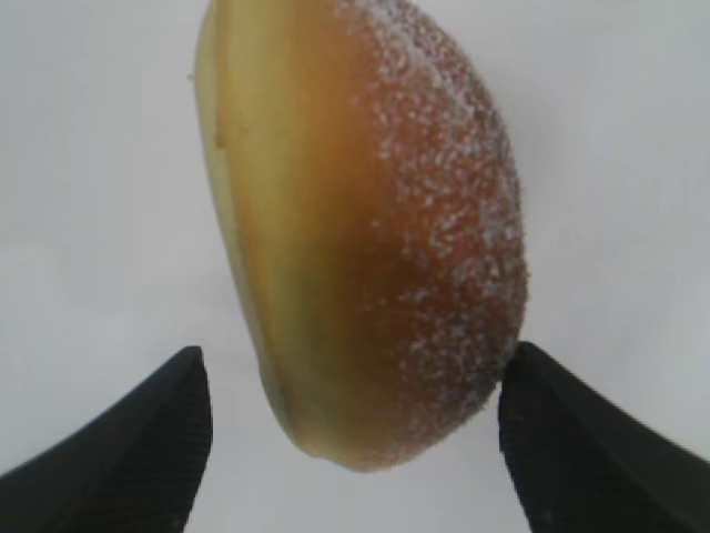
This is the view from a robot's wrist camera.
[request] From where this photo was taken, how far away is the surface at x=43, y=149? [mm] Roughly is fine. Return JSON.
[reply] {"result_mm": 157}
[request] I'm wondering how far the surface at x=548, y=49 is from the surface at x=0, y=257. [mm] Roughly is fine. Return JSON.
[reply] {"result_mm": 169}
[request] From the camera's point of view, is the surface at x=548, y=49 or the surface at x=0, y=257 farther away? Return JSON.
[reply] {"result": "surface at x=0, y=257"}
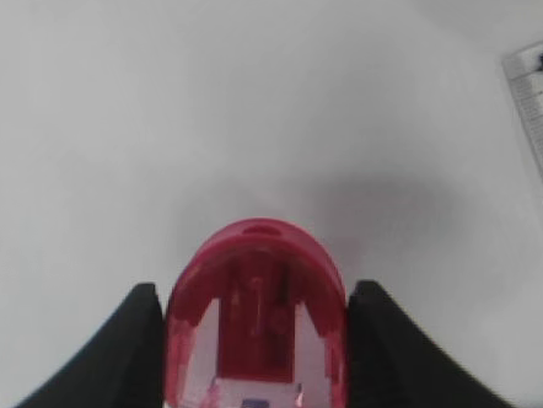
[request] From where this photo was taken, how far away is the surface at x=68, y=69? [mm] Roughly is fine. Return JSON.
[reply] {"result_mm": 147}
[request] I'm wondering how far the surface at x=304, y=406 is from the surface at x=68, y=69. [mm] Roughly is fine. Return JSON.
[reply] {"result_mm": 96}
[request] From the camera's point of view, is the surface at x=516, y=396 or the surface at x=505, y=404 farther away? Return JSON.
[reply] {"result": "surface at x=516, y=396"}
